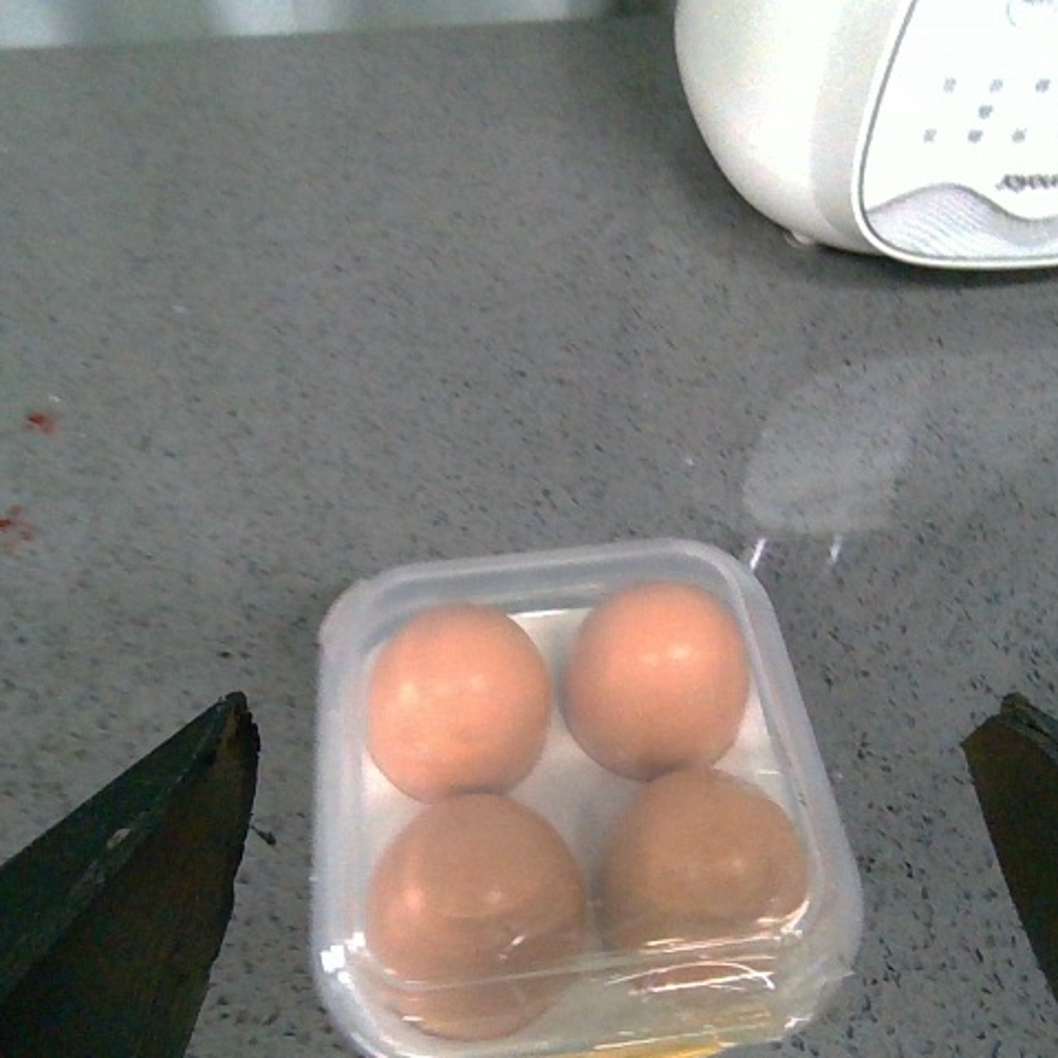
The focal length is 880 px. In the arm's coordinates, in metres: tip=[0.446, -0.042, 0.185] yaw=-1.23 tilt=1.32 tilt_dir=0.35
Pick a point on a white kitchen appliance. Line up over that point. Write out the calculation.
White kitchen appliance: at (946, 133)
Going straight down, the gripper lands at: (591, 966)
Offset right in the picture ≈ 0.126 m
Offset up in the picture ≈ 0.241 m
Picture right, in the arm's axes = (cos(yaw), sin(yaw)) = (cos(-1.23), sin(-1.23)) = (0.334, -0.942)
Picture up, in the arm's axes = (-sin(yaw), cos(yaw)) = (0.942, 0.334)
Move = offset right × picture right + offset up × picture up = 0.126 × (0.334, -0.942) + 0.241 × (0.942, 0.334) = (0.269, -0.038) m
Target = tip + move = (0.446, -0.042) + (0.269, -0.038) = (0.715, -0.080) m
Distance to move = √(0.269² + (-0.038)²) = 0.272 m
Lined up before moving (within 0.02 m)? 0.272 ≥ 0.02, so no
